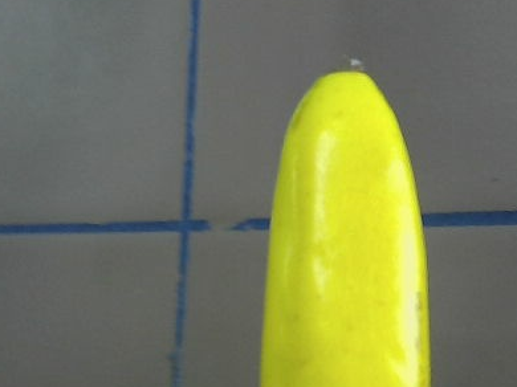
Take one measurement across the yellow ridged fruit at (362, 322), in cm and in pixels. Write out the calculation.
Actual size ≈ 3.4 cm
Edge pixels: (264, 322), (427, 322)
Size in the image = 427 − 264 = 163 px
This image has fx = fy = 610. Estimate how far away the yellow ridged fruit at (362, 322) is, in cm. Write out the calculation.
Distance from the camera = focal length × actual size ÷ size in the image = 610 × 3.4 ÷ 163 = 12.7 cm
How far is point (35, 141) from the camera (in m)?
0.62
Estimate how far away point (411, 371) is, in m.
0.12
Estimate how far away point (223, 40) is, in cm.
53.5
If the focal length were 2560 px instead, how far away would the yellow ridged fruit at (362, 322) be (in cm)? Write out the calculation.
Distance from the camera = focal length × actual size ÷ size in the image = 2560 × 3.4 ÷ 163 = 53.4 cm
